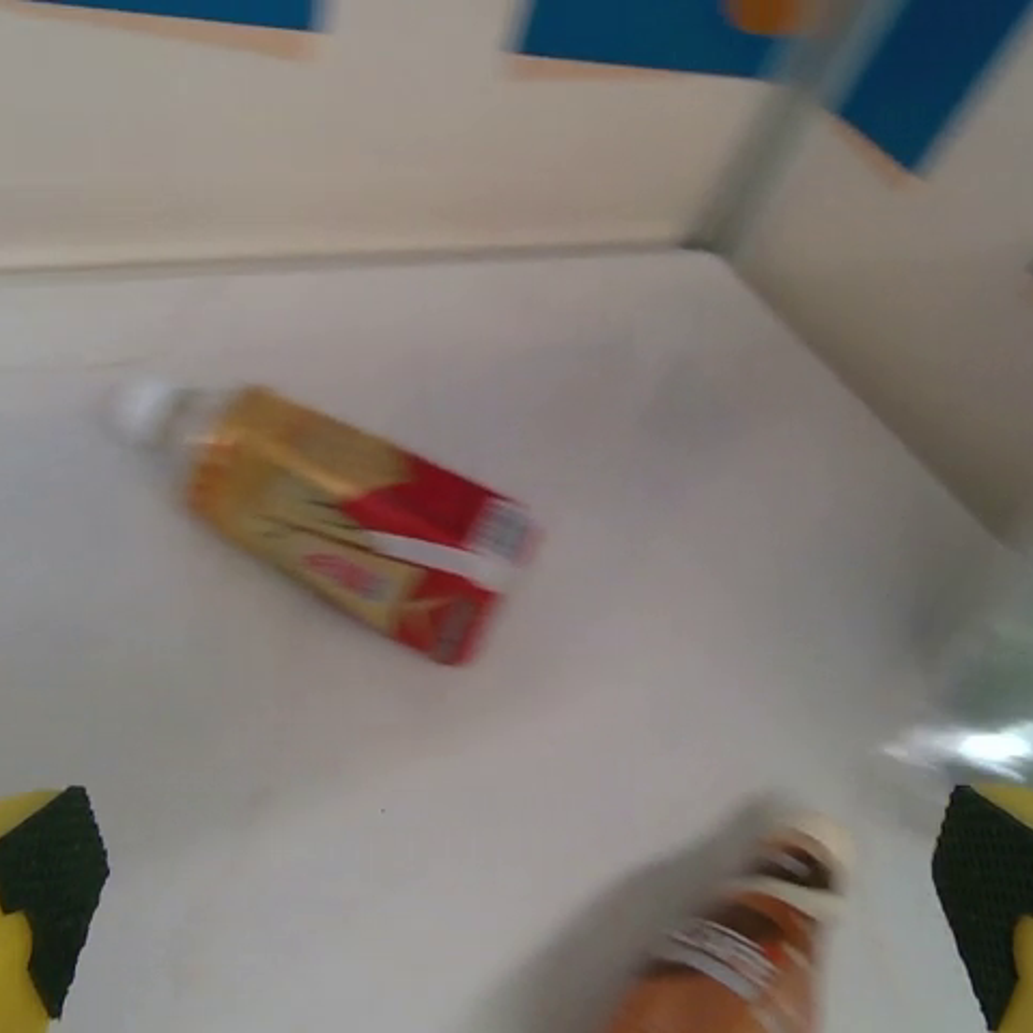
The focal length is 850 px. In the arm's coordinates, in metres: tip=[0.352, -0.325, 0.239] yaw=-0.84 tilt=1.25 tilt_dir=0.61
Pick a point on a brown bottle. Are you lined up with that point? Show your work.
Brown bottle: at (741, 945)
Going straight down, the gripper lands: below the picture
Gap right in the picture ≈ 0.135 m
Gap up in the picture ≈ 0.051 m
Picture right, in the arm's axes = (cos(yaw), sin(yaw)) = (cos(-0.84), sin(-0.84)) = (0.667, -0.745)
Picture up, in the arm's axes = (-sin(yaw), cos(yaw)) = (0.745, 0.667)
Move = gap right * picture right + gap up * picture up = 0.135 * (0.667, -0.745) + 0.051 * (0.745, 0.667) = (0.128, -0.067) m
Goal = tip + move = (0.352, -0.325) + (0.128, -0.067) = (0.480, -0.392) m
Length of the move = sqrt(0.128^2 + (-0.067)^2) = 0.144 m
Lined up (within 0.02 m)? 0.144 >= 0.02, so no
